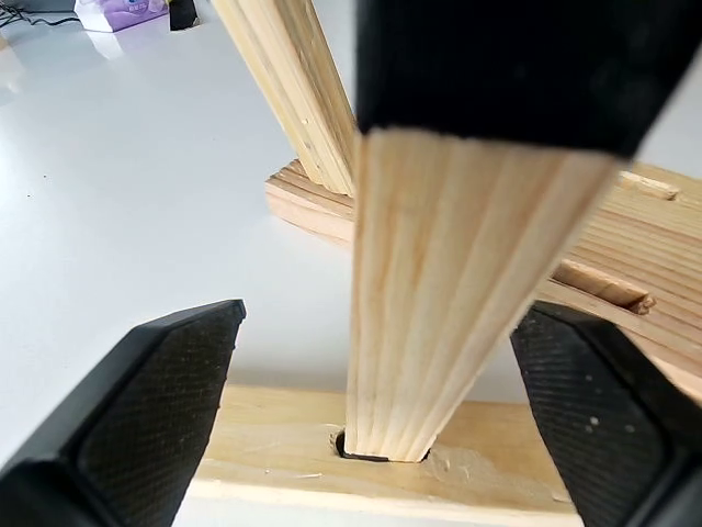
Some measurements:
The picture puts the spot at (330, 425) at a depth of 4.2 inches.
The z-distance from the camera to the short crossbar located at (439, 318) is 2.4 inches.
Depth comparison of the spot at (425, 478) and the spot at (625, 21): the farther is the spot at (425, 478).
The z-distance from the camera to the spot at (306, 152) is 6.8 inches.
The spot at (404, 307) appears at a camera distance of 2.3 inches.
